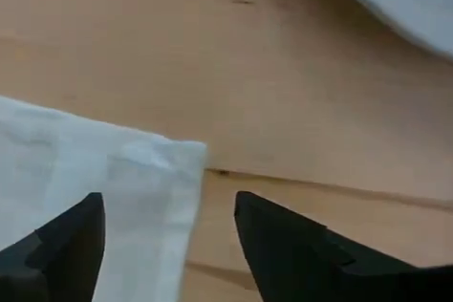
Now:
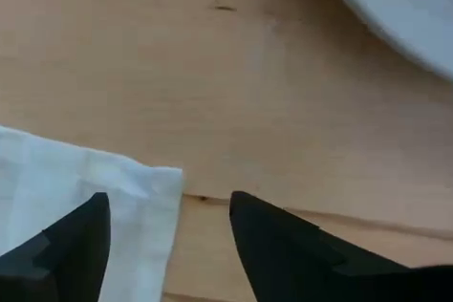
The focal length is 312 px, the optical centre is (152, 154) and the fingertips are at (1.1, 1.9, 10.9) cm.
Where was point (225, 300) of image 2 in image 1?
[243, 271]
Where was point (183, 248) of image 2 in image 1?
[205, 219]
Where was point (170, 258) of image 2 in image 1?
[192, 229]
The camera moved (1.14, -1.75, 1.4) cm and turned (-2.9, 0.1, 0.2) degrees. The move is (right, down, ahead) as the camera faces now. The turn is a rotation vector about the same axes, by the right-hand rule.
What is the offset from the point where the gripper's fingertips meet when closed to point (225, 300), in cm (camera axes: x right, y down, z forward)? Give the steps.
Match in image 1: (243, 271)
Lens distortion: small
Without the rotation = (243, 271) rotated by (2.9, -0.1, -0.2) degrees = (241, 253)
Parallax in y = 253 - 300 = -47 px
Pixels from centre = 253 - 154 = 99 px
Depth = (focal length · move down - pixels from centre · move ahead) / parallax = (312 · (-1.75) - 99 · 1.4) / (-47) = (-546 - 138.6) / (-47) = -684.6 / (-47) = 14.6 cm
Right of the camera = (x - centre x) · depth / focal length = (225 - 152) · 14.6 / 312 = 3.4 cm
Down from the camera = (y - centre y) · depth / focal length = (300 - 154) · 14.6 / 312 = 6.8 cm
Offset = (right, down, depth) - fingertips = (3.4, 6.8, 14.6) - (1.1, 1.9, 10.9) = (2.3, 4.9, 3.7) cm
Between the fingers? no
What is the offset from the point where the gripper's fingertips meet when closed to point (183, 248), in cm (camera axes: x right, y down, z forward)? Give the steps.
Match in image 1: (205, 219)
Lens distortion: small
Without the rotation = (205, 219) rotated by (2.9, -0.1, -0.2) degrees = (204, 202)
Parallax in y = 202 - 248 = -46 px
Pixels from centre = 202 - 154 = 48 px
Depth = (focal length · move down - pixels from centre · move ahead) / parallax = (312 · (-1.75) - 48 · 1.4) / (-46) = (-546 - 67.2) / (-46) = -613.2 / (-46) = 13.3 cm
Right of the camera = (x - centre x) · depth / focal length = (183 - 152) · 13.3 / 312 = 1.3 cm
Down from the camera = (y - centre y) · depth / focal length = (248 - 154) · 13.3 / 312 = 4.0 cm
Offset = (right, down, depth) - fingertips = (1.3, 4.0, 13.3) - (1.1, 1.9, 10.9) = (0.2, 2.1, 2.4) cm
Between the fingers? no
